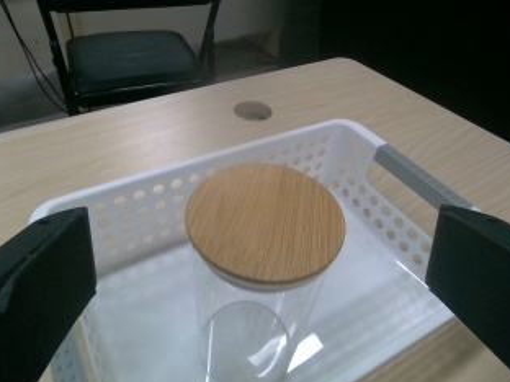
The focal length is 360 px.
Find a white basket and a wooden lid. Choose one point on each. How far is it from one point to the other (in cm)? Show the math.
White basket: pixel (378, 310), depth ≈ 26.0 cm
Wooden lid: pixel (265, 224), depth ≈ 14.8 cm
Difference across the image ≈ 12.0 cm
Depth difference = 26.0 - 14.8 = 11.2 cm
Straight-line distance = sqrt(difference across the image^2 + depth difference^2) = sqrt(12.0^2 + 11.2^2) = 16.4 cm
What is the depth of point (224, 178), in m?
0.168
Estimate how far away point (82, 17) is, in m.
1.356
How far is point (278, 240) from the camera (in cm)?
14.2
